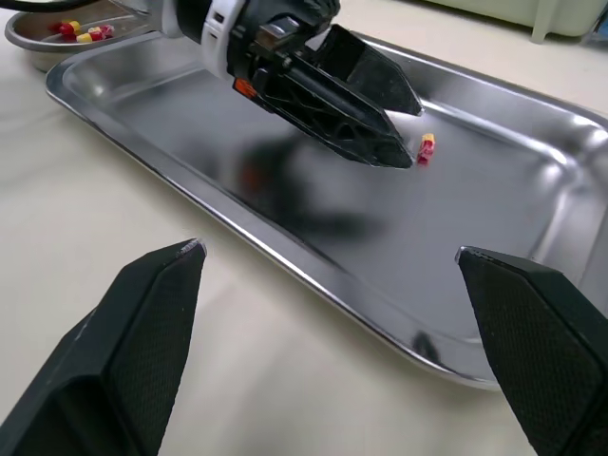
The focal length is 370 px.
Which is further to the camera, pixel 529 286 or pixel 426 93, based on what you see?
pixel 426 93

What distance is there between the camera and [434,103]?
26.1 cm

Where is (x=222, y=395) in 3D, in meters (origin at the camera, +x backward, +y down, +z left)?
(-0.116, 0.052, 0.025)

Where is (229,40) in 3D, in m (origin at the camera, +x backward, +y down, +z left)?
(-0.168, -0.088, 0.033)

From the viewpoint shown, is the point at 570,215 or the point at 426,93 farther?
the point at 426,93

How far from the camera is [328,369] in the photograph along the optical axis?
12.4 cm

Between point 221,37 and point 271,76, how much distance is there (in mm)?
29

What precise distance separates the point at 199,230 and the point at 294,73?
0.268 ft

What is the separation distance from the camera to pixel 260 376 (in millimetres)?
121

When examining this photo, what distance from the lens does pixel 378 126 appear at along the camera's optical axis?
16.5cm

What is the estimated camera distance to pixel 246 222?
145 millimetres

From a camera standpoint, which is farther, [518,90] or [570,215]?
[518,90]

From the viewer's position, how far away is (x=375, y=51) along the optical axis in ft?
0.721

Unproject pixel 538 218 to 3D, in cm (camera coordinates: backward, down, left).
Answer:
(-18.6, -0.7, -12.1)

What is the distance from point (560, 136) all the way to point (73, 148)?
0.287m

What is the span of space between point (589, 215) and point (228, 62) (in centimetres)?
18.6

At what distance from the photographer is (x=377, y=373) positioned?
12.3cm

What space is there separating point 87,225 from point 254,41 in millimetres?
110

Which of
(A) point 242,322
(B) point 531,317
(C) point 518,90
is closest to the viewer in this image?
(B) point 531,317

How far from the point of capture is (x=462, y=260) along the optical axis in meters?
0.099

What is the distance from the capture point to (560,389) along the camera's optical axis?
2.47 inches

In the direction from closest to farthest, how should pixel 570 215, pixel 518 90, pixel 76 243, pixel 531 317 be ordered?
pixel 531 317, pixel 76 243, pixel 570 215, pixel 518 90

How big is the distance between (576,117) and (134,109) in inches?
10.78
